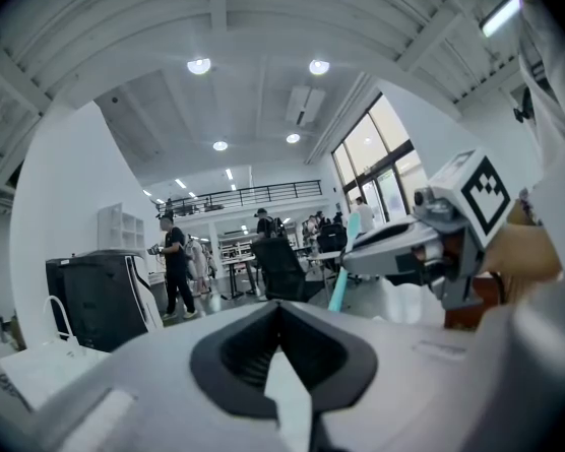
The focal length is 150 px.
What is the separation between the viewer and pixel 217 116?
14.391 ft

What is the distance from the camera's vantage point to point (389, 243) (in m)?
0.141

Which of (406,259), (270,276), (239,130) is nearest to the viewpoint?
(406,259)

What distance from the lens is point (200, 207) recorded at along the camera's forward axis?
19.092ft

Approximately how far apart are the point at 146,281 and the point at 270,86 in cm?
563.2

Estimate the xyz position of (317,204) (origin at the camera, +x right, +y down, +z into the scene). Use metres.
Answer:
(1.554, -0.945, 6.690)

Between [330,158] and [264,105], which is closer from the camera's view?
[264,105]

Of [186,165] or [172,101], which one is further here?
[186,165]

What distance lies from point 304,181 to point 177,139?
5.639 metres

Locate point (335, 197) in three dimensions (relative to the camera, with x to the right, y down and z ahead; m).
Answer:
(2.260, -1.204, 6.296)

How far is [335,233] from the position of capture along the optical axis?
232.1 centimetres

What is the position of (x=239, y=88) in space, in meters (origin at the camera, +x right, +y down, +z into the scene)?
(-1.250, -4.203, 3.644)

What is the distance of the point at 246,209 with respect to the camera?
5.931 metres

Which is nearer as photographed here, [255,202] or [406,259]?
[406,259]

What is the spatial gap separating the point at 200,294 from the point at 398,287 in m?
4.023

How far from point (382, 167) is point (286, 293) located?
4660 millimetres

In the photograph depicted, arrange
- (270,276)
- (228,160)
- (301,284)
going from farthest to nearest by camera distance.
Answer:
(228,160), (270,276), (301,284)

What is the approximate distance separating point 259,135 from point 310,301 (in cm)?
615.7

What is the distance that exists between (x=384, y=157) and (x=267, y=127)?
427.0 centimetres

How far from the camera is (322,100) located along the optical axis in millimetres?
4129

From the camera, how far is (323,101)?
4.269m

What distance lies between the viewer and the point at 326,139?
546.4 cm

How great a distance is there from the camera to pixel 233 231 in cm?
653.4
